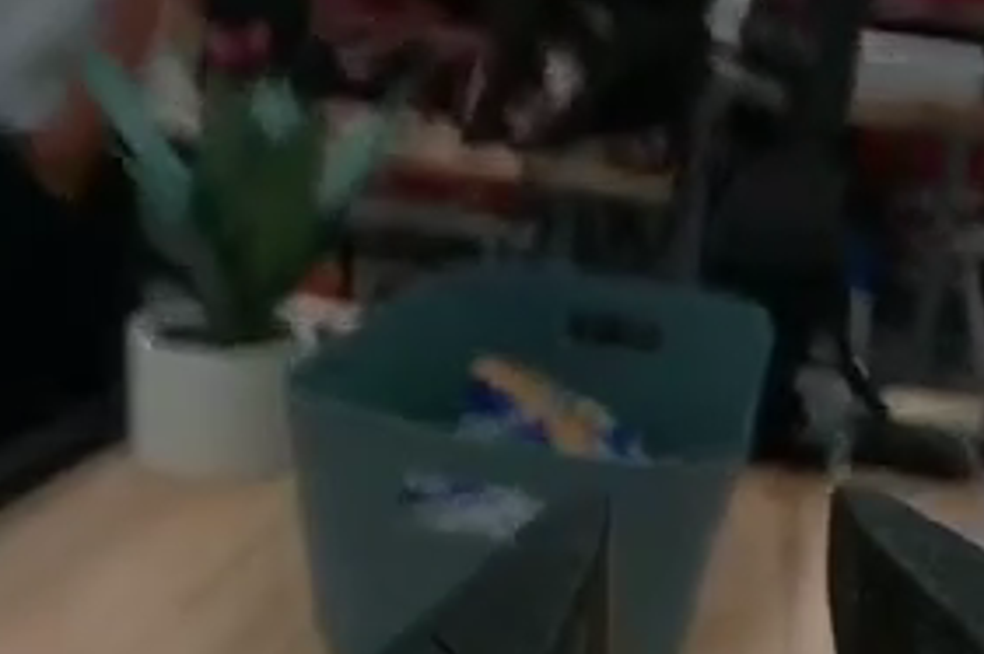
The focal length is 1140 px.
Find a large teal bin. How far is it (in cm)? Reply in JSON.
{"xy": [653, 344], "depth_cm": 66.4}
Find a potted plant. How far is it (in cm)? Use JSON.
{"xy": [250, 187], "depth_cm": 59.0}
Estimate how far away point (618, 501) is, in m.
0.413
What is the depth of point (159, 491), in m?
0.606
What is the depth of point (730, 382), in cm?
62.8
